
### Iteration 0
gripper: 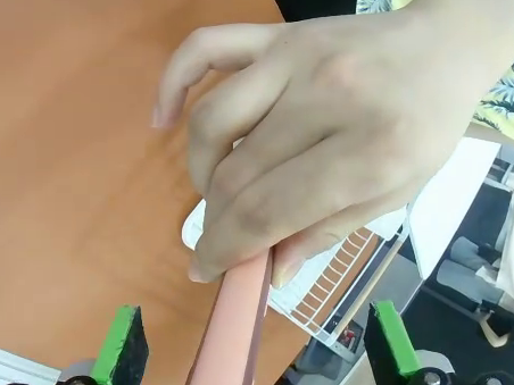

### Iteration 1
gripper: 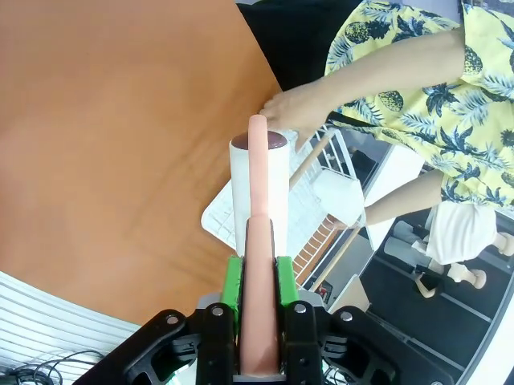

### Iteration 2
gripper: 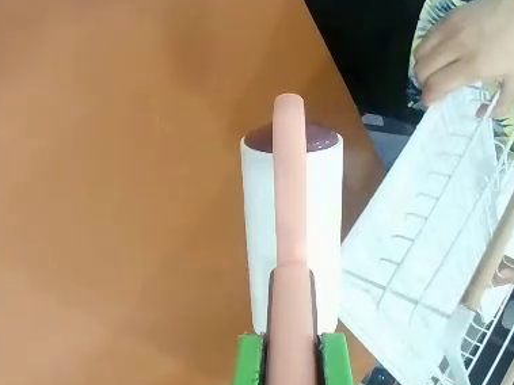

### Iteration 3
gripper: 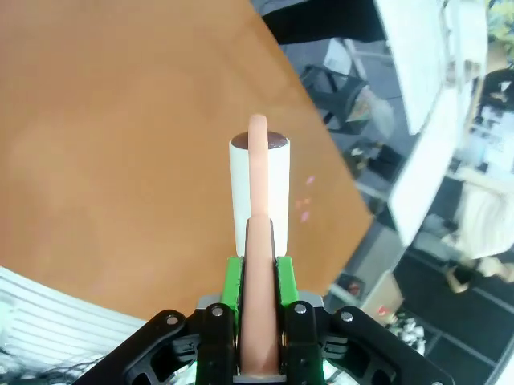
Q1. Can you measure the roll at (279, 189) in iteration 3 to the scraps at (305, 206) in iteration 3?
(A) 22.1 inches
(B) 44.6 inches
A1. (A)

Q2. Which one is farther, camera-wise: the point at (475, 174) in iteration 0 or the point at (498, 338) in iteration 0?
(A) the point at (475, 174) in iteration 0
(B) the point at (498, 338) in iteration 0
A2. (B)

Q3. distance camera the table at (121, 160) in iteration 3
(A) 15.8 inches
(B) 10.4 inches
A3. (A)

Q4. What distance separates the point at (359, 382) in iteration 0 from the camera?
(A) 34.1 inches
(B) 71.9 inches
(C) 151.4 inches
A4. (B)

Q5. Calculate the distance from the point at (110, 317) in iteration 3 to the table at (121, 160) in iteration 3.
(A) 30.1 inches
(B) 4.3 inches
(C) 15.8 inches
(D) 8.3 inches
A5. (C)

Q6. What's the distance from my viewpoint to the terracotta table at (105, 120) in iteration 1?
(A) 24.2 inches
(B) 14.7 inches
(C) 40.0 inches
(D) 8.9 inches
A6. (B)

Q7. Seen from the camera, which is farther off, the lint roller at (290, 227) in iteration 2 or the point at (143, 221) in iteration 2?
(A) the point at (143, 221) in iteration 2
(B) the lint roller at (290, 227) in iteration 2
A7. (A)

